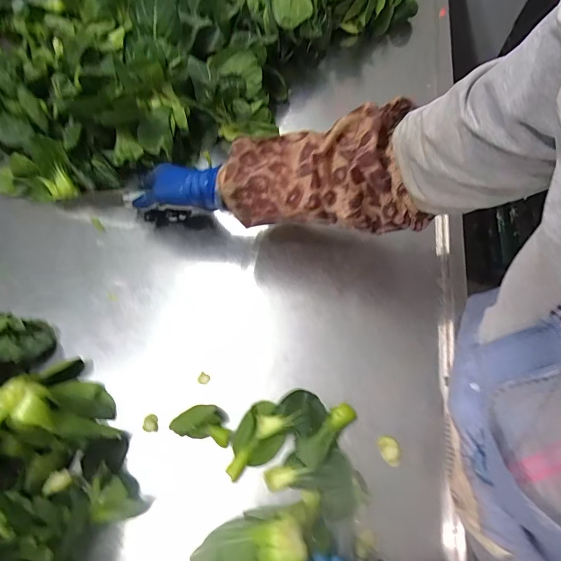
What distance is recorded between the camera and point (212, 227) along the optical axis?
556mm

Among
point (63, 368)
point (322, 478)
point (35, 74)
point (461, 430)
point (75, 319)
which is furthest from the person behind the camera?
point (35, 74)

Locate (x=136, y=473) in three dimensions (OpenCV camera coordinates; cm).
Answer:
(-16.0, 21.5, 44.0)

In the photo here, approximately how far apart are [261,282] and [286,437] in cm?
18.9

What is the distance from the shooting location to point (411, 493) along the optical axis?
410 mm

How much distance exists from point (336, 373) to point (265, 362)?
84 millimetres

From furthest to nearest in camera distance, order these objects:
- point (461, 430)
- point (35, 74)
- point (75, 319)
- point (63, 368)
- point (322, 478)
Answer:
1. point (35, 74)
2. point (75, 319)
3. point (63, 368)
4. point (322, 478)
5. point (461, 430)

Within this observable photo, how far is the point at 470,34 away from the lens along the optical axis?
49.97 inches

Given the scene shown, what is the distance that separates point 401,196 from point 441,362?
0.686 ft

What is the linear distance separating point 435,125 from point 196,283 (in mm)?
333

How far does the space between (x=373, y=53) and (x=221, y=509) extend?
75.8 cm

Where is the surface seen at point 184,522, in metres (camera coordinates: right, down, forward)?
(-0.100, 0.253, 0.414)

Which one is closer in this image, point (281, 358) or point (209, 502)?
point (209, 502)

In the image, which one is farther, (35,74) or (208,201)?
(35,74)

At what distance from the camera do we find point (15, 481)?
387mm

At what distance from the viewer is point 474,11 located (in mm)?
1233

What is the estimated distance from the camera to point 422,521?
1.312 ft

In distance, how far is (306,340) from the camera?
48.2cm

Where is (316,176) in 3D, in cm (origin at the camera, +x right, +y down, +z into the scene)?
(3.6, -10.3, 39.3)

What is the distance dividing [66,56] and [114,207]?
0.20m

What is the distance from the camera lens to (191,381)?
46.0cm

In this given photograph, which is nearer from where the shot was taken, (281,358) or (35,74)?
(281,358)

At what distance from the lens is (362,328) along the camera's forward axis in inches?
19.28
